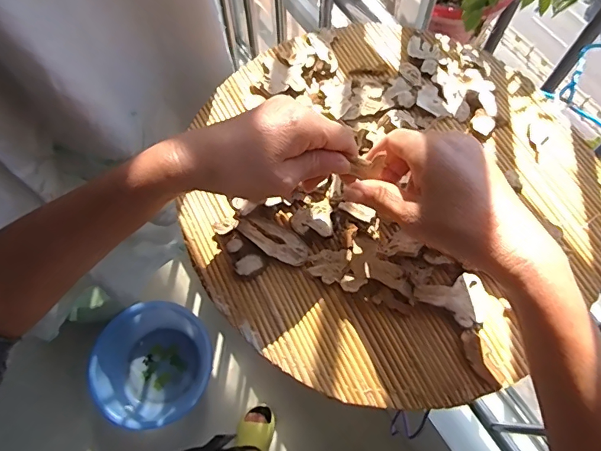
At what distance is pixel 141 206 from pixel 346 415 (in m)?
1.344

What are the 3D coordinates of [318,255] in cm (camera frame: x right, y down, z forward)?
(1.5, 2.4, 36.1)

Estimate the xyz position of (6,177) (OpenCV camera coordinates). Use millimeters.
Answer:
(-281, -46, 425)

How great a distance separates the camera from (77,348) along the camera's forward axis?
1546 mm

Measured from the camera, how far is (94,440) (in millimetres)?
1461

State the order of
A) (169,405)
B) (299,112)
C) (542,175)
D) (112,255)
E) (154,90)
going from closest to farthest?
1. (299,112)
2. (542,175)
3. (154,90)
4. (112,255)
5. (169,405)

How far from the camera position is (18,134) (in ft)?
1.351

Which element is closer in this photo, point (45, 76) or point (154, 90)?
point (45, 76)

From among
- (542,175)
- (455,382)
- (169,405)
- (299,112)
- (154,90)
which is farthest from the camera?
(169,405)

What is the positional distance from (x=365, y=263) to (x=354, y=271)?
0.036 feet

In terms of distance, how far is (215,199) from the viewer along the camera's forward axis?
382mm

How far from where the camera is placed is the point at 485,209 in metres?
0.251

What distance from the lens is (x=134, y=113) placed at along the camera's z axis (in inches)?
18.28

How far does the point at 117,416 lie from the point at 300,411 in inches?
22.31

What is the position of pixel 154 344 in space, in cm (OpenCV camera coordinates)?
(-50.6, 41.0, 153.4)

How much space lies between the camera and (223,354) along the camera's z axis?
1.543 metres

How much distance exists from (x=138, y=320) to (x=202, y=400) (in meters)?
0.345

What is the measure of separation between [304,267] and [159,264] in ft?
2.102

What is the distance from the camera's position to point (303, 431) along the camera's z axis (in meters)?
1.449

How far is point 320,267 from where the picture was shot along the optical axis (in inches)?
13.98

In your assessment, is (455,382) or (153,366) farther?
(153,366)

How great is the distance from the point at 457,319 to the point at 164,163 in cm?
23.9

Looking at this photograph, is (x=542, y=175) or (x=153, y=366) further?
(x=153, y=366)
